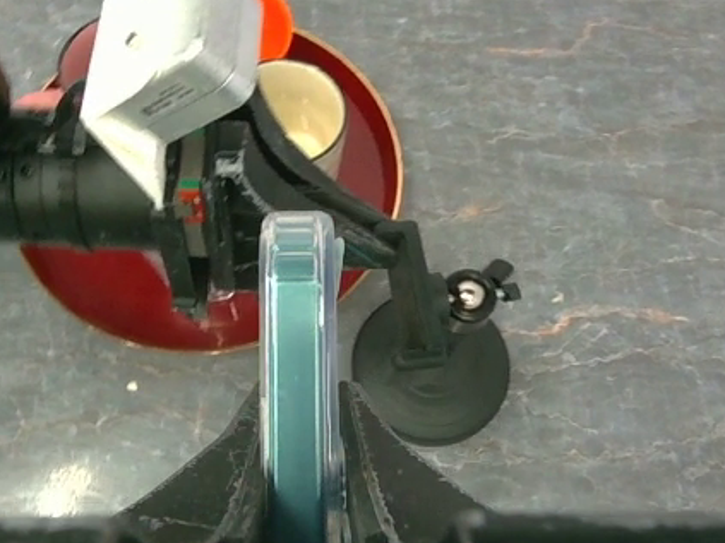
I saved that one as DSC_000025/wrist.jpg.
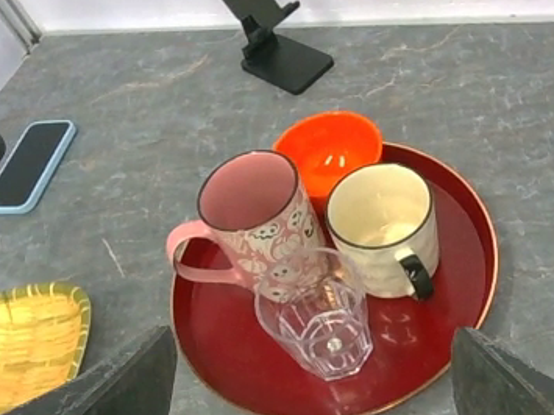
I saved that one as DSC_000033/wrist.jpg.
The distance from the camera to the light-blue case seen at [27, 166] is 81 centimetres.
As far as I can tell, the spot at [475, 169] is 60 centimetres from the camera.
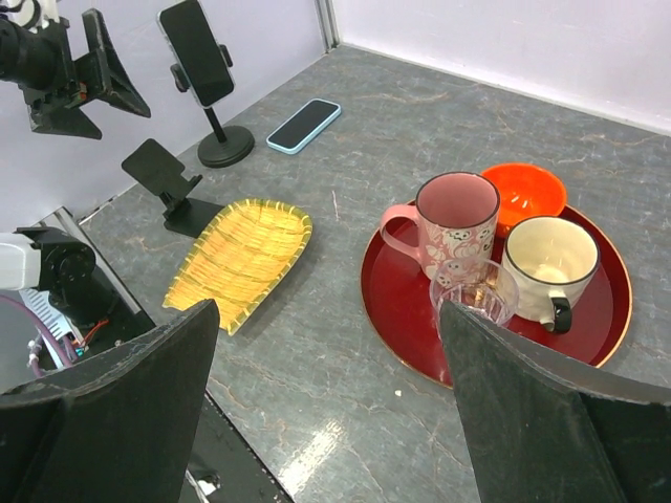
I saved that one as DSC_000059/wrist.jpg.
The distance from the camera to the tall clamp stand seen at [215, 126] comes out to 75 centimetres.
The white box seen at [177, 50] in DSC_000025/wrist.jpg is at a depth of 18 centimetres.
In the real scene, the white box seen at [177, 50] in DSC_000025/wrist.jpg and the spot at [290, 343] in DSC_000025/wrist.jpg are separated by 11 centimetres, point to point.
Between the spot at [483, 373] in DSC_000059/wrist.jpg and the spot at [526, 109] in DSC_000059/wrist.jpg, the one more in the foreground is the spot at [483, 373] in DSC_000059/wrist.jpg.
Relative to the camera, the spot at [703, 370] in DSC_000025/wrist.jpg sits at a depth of 51 centimetres.
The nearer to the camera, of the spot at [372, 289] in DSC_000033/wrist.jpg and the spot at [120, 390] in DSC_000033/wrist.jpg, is the spot at [120, 390] in DSC_000033/wrist.jpg.
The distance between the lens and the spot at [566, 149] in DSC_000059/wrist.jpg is 62 centimetres.
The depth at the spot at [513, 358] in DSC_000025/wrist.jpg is 50 centimetres.
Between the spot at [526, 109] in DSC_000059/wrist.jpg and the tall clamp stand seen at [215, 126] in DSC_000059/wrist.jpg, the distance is 55 centimetres.
